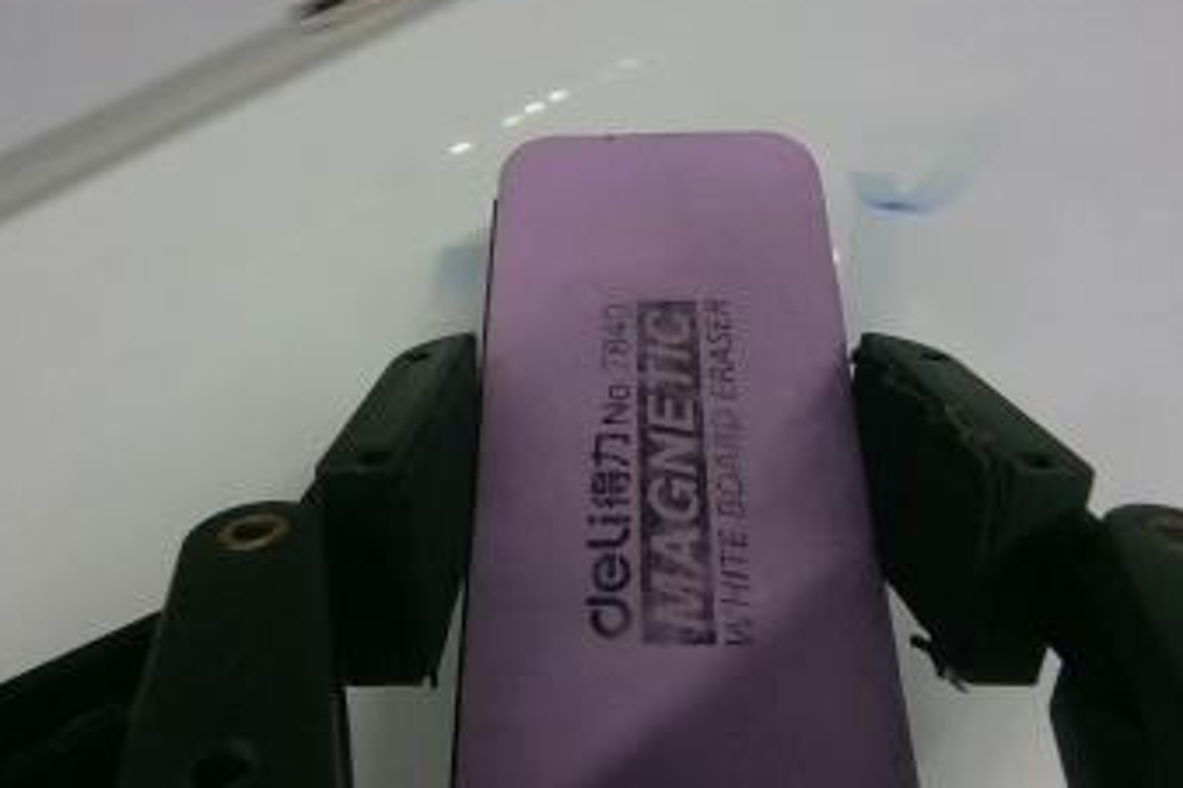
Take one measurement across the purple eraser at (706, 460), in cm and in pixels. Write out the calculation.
Real span ≈ 4.3 cm
Opposite edges: (481, 460), (859, 460)
Span in pixels = 859 - 481 = 378 px
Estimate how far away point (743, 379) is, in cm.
9.0
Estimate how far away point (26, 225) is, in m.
0.155
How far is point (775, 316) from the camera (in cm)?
9.5
